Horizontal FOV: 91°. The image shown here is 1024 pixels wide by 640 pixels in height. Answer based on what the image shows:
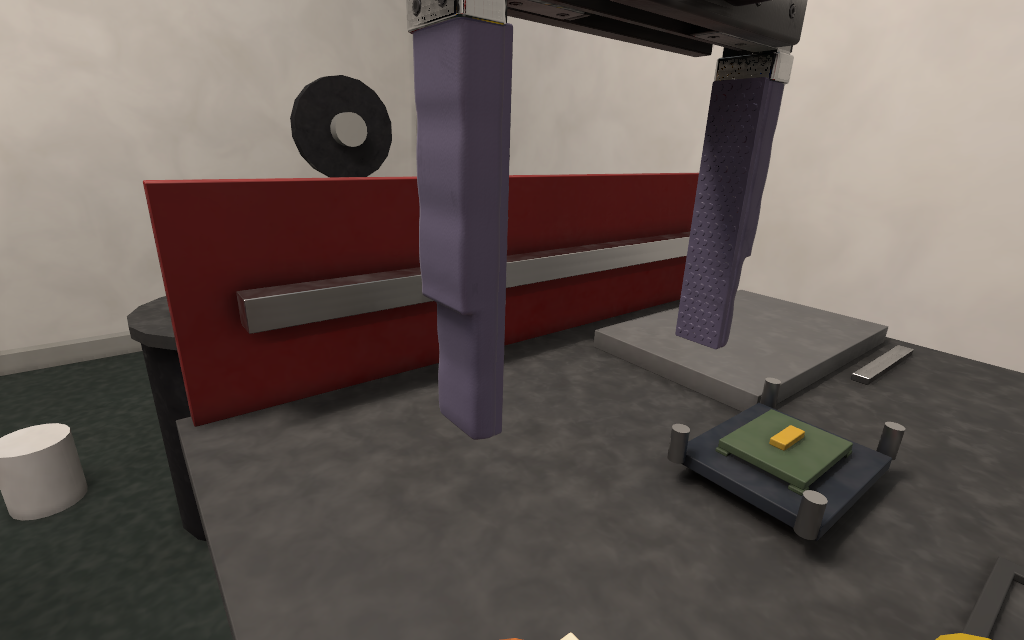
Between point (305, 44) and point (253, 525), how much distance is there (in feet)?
11.98

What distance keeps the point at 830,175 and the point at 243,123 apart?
333.3cm

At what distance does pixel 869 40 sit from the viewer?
161.3cm

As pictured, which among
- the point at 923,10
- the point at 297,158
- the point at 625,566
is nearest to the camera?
the point at 625,566

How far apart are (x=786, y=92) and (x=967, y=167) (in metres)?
0.62

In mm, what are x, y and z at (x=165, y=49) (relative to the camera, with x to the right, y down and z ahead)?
(-2024, -1580, 2930)

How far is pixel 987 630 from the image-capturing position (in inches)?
17.85

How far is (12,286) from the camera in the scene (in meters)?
2.81

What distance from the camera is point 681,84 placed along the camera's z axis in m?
2.15

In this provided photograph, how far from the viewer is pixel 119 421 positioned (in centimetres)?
238.8

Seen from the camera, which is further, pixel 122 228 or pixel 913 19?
pixel 122 228

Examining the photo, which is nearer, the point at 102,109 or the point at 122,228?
the point at 102,109

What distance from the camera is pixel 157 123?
3002 millimetres

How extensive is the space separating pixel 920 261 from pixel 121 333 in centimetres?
402.5

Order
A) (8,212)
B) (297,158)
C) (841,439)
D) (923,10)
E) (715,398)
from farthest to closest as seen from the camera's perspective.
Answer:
1. (297,158)
2. (8,212)
3. (923,10)
4. (715,398)
5. (841,439)

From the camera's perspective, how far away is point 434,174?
0.14 metres

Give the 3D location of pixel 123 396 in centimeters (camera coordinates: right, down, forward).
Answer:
(-202.3, 39.8, 261.2)

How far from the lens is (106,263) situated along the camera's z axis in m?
3.04

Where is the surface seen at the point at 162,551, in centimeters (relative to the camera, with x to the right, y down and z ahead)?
(-115.6, 76.5, 165.9)

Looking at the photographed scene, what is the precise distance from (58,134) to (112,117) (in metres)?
0.27

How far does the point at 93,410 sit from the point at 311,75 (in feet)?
7.96

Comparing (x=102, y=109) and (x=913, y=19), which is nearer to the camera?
(x=913, y=19)

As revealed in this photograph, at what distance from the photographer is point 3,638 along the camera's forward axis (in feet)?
4.46
